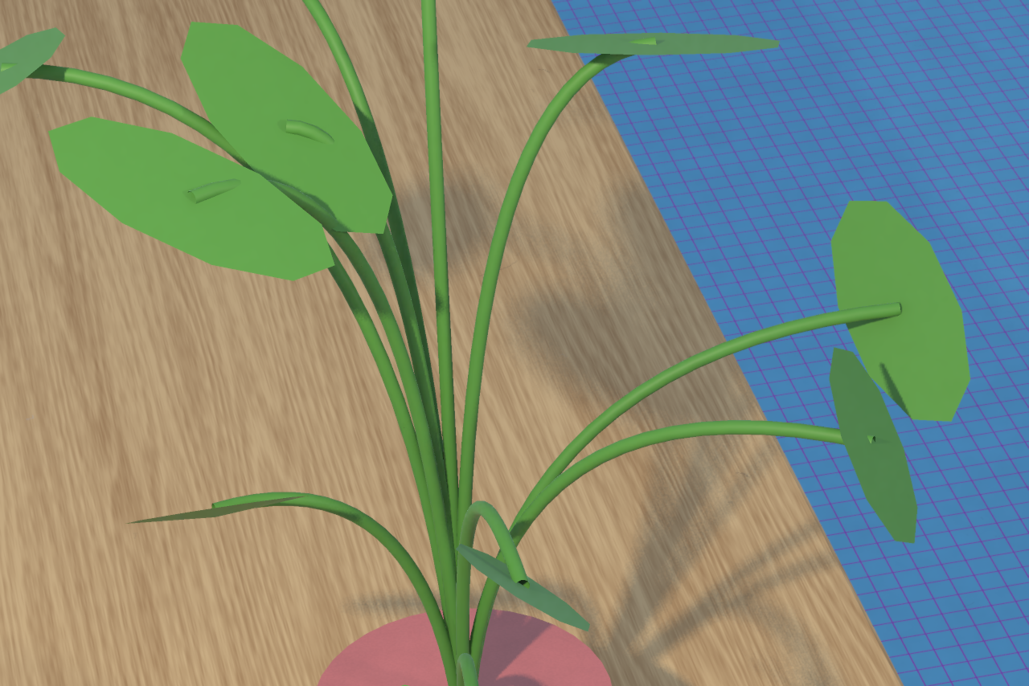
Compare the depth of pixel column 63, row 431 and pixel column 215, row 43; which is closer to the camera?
pixel column 215, row 43
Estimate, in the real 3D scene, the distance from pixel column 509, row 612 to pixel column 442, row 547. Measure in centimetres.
7.9
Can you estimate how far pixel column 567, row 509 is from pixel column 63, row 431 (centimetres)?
19.9
